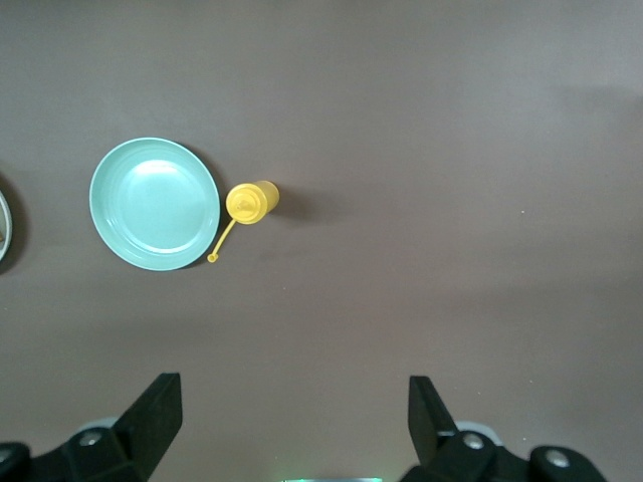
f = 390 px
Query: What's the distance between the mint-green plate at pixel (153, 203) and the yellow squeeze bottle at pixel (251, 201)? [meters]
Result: Estimated: 0.237 m.
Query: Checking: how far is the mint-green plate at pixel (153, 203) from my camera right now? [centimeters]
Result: Its depth is about 59.6 cm.
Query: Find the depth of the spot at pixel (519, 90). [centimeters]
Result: 54.5 cm or so.
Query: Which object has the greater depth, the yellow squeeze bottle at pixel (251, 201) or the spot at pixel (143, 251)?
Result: The spot at pixel (143, 251), it's more distant.
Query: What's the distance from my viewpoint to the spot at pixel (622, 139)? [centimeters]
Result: Estimated at 55.2 cm.
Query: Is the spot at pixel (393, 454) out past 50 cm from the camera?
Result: Yes
